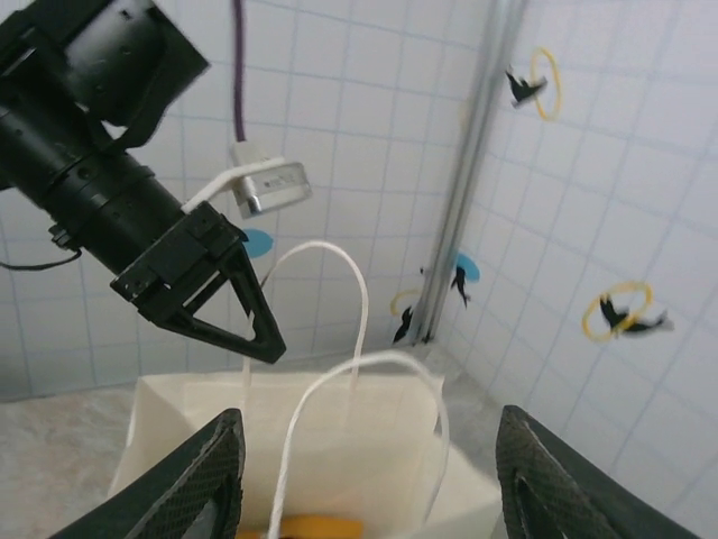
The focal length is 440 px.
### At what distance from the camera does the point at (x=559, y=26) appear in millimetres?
~608 mm

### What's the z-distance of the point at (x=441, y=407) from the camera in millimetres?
~314 mm

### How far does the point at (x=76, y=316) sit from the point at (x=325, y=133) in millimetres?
~444 mm

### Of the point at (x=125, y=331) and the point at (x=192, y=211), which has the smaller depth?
the point at (x=192, y=211)

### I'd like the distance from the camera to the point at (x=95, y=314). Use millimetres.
~629 mm

